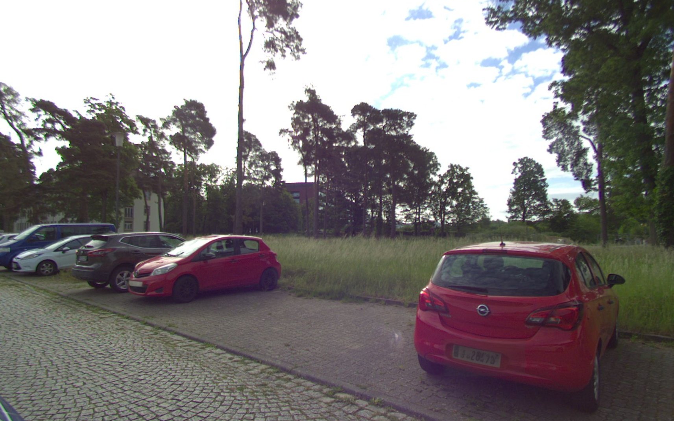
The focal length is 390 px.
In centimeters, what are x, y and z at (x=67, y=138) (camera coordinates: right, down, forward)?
(-2524, -656, 3545)

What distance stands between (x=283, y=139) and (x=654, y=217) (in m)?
51.9

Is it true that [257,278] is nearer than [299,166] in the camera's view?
Yes

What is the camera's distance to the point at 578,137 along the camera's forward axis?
135 feet

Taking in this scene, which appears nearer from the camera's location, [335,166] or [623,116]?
[623,116]

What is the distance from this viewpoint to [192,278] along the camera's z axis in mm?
8931

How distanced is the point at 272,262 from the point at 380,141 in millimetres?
46624

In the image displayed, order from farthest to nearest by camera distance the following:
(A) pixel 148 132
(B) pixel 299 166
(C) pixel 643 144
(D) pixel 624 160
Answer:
1. (A) pixel 148 132
2. (B) pixel 299 166
3. (D) pixel 624 160
4. (C) pixel 643 144

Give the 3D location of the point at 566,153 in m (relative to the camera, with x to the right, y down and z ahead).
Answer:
(24.73, -5.98, 44.05)

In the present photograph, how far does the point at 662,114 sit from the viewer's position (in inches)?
854

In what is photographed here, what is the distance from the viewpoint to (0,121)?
5039 cm

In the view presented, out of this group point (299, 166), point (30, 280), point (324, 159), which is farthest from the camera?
point (299, 166)

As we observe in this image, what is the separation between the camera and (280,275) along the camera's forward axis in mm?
10845

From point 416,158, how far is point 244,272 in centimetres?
4346

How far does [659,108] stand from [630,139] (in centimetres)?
190

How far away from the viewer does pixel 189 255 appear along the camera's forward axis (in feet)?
28.8

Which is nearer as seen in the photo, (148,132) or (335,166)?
(335,166)

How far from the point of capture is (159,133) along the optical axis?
226 ft

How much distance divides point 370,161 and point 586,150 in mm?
24667

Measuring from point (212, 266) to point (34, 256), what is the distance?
9286mm

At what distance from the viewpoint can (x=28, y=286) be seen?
448 inches

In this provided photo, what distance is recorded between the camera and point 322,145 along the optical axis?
4866 centimetres

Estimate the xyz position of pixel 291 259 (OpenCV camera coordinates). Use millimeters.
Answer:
(-1772, 1850, 15128)
